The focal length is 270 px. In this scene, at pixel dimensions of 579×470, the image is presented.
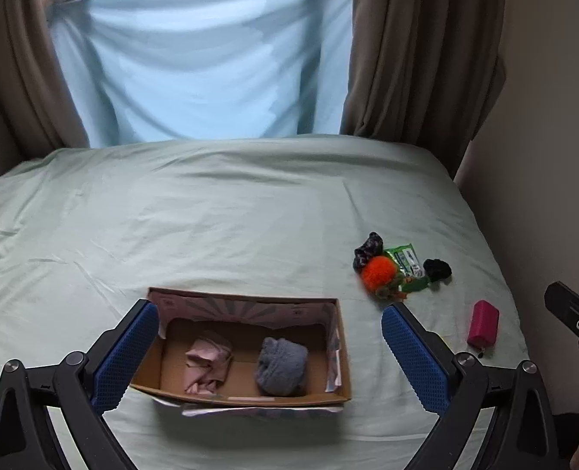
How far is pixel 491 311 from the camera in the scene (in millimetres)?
433

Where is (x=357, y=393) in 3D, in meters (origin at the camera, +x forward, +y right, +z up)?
(0.385, 0.119, -0.267)

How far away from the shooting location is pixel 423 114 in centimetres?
77.4

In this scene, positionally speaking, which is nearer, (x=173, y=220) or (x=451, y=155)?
(x=173, y=220)

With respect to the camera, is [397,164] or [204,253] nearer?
[204,253]

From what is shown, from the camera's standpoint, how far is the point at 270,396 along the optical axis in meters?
0.36

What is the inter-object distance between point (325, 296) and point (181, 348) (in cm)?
28.9

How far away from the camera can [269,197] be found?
0.70 meters

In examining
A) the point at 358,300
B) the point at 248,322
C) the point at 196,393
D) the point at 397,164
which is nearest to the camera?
the point at 196,393

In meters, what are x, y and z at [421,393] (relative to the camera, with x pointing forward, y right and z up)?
(0.073, 0.048, -0.055)

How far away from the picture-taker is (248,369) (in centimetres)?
39.1

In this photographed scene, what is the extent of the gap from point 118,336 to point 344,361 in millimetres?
322

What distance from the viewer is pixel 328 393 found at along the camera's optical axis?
0.35m

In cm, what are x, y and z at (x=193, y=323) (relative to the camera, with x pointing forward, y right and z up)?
(43.0, -16.6, -15.7)

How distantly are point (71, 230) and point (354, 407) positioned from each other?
862 mm

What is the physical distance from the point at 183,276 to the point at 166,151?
1.610ft

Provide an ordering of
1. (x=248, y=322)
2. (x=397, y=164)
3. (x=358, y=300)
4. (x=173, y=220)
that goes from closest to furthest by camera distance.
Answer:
(x=248, y=322) < (x=358, y=300) < (x=173, y=220) < (x=397, y=164)

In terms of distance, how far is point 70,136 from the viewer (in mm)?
698

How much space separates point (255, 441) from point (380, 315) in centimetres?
32.5

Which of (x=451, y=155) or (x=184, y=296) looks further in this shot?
(x=451, y=155)

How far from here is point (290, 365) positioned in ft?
1.12

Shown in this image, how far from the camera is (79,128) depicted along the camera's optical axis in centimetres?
71.5

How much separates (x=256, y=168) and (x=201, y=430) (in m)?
0.66
